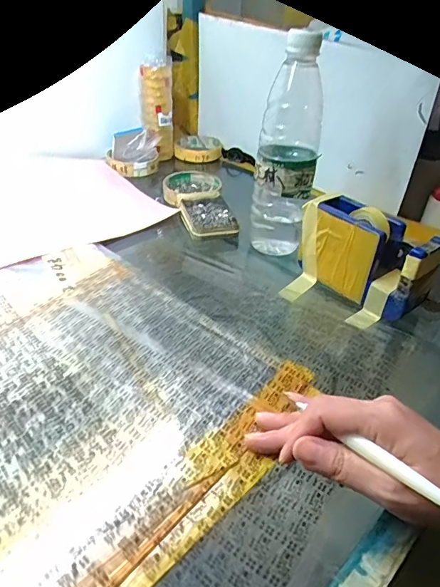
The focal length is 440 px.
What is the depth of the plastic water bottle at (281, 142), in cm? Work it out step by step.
Edge pixels: (305, 29), (272, 256)
True span ~ 24.9 cm
Apparent span = sqrt((305 - 272)**2 + (256 - 29)**2) = 229 px
Distance from the camera = focal length * true span / apparent span = 440 * 24.9 / 229 = 47.8 cm
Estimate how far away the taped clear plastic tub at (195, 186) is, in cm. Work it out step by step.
Edge pixels: (162, 194), (220, 179)
True span ~ 8.6 cm
Apparent span = sqrt((220 - 162)**2 + (194 - 179)**2) = 60 px
Distance from the camera = focal length * true span / apparent span = 440 * 8.6 / 60 = 63.1 cm
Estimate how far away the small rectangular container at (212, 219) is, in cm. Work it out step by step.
Edge pixels: (180, 216), (235, 216)
True span ~ 7.1 cm
Apparent span = 235 - 180 = 55 px
Distance from the camera = focal length * true span / apparent span = 440 * 7.1 / 55 = 56.8 cm
